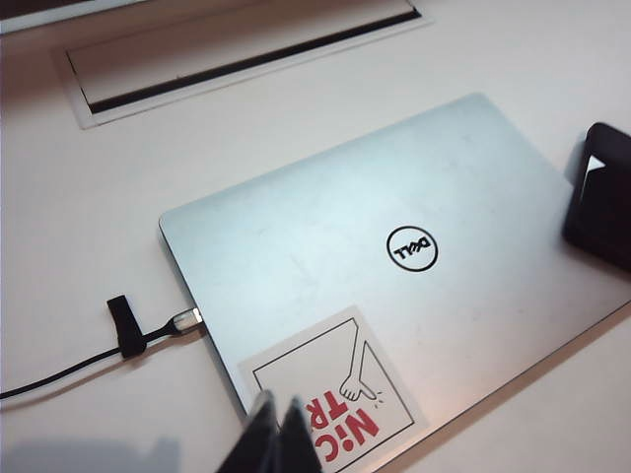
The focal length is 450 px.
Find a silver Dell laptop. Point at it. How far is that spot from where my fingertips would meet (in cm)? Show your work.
Where the fingertips would meet: pixel (280, 417), depth ≈ 9.5 cm
Silver Dell laptop: pixel (421, 224), depth ≈ 35.5 cm
Forward = object depth - fingertip depth = 35.5 - 9.5 = 26.0 cm
Right of the fingertips ≈ 8.7 cm
Down from the fingertips ≈ -4.9 cm
Straight-line distance = √(forward² + right² + down²) = √(26.0² + 8.7² + (-4.9)²) = 27.9 cm
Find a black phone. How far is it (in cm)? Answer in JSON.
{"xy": [596, 226], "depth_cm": 35.5}
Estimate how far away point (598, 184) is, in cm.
38.3
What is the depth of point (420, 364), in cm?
30.1
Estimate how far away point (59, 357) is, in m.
0.302
